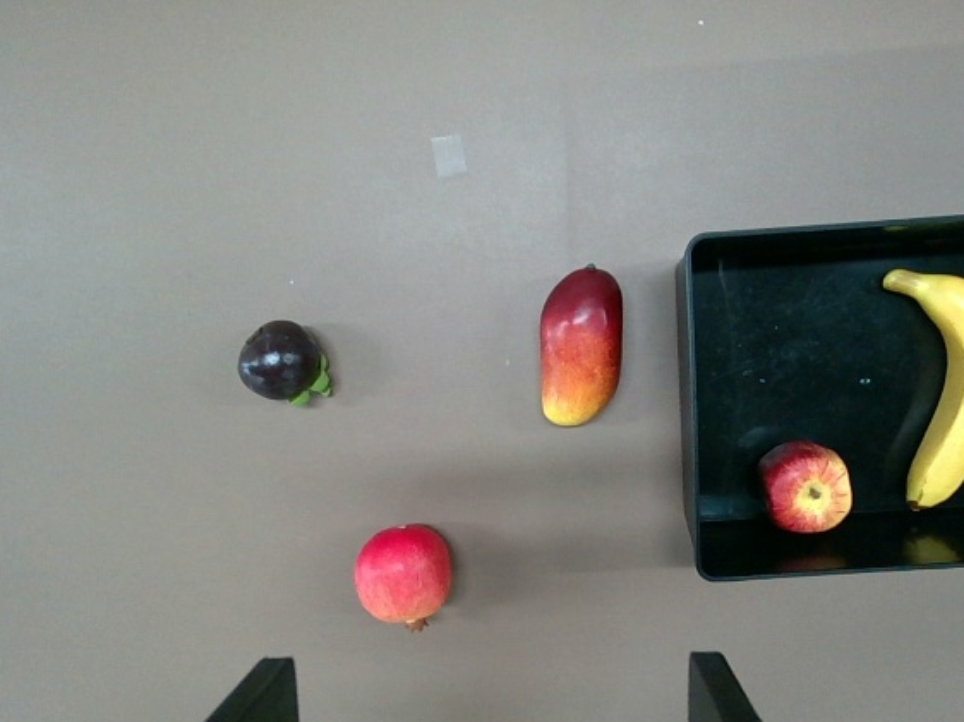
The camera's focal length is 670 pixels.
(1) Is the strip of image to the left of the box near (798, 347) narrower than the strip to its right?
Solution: No
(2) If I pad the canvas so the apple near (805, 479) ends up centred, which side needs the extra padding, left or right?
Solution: Right
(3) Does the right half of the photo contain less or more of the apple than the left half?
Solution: More
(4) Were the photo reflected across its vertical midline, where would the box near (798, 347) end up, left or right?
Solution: Left
